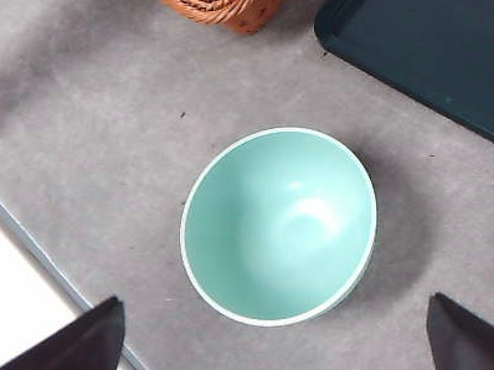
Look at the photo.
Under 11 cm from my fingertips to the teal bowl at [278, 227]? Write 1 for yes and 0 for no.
0

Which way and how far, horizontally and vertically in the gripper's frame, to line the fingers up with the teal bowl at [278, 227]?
0.2 cm right and 9.6 cm down

